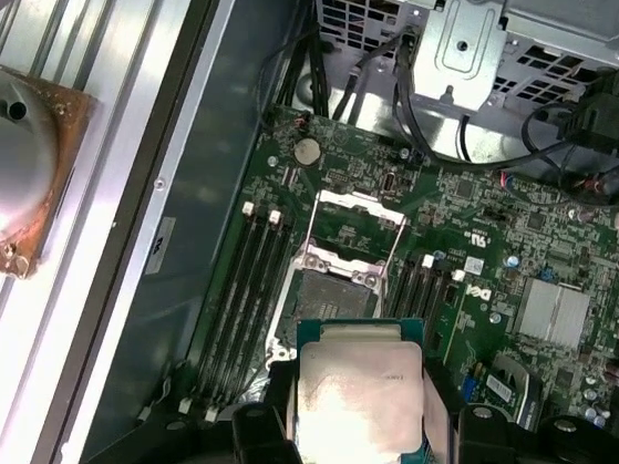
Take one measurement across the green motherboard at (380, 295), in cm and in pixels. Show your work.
Real size ≈ 30.0 cm
Edges: (222, 247), (609, 365)
Size in pixels = √((609 - 222)² + (365 - 247)²) = 405 px
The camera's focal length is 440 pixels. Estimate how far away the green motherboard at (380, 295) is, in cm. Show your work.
Depth = focal length · real size / size in pixels = 440 · 30.0 / 405 = 32.6 cm
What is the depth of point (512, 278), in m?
0.325
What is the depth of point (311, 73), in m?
0.351
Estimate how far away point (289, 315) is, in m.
0.326
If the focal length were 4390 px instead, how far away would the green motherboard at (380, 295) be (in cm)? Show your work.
Depth = focal length · real size / size in pixels = 4390 · 30.0 / 405 = 325.2 cm
